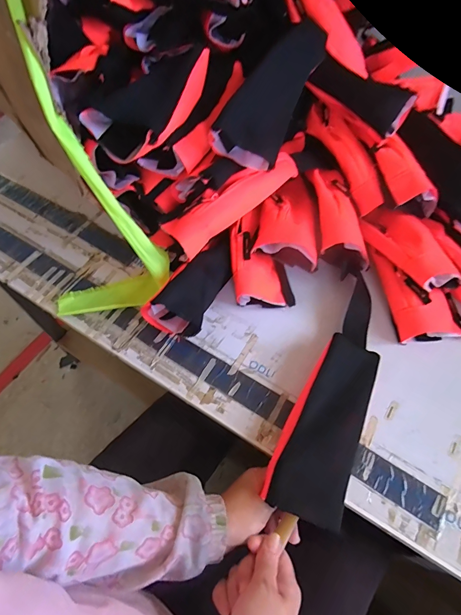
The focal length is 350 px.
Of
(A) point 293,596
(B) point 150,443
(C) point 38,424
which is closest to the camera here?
(A) point 293,596

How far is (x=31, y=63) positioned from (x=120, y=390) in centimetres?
101.9

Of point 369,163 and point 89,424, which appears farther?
point 89,424

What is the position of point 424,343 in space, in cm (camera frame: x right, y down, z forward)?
(28.1, 5.1, 50.6)

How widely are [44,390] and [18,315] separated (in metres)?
0.338

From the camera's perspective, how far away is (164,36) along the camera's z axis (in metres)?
0.551

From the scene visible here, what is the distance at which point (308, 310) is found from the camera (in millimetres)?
540

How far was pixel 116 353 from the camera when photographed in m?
0.512

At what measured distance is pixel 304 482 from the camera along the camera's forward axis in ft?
1.240

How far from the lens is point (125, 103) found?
459 mm

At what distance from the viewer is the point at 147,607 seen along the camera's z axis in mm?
351

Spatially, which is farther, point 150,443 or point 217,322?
point 217,322

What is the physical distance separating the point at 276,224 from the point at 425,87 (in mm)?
395

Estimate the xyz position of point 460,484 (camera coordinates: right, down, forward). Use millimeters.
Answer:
(274, 212, 418)

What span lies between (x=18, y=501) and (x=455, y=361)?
21.02 inches

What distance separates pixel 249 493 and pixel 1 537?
0.232 meters

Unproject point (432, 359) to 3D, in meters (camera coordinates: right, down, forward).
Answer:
(0.286, 0.073, 0.495)

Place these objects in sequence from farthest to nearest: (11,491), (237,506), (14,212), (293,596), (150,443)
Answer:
(14,212) → (150,443) → (237,506) → (293,596) → (11,491)

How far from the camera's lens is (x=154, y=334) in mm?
523

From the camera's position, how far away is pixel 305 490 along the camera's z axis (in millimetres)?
375

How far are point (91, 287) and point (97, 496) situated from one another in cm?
32.9

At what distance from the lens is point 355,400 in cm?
44.1

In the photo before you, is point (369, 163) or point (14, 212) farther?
point (14, 212)
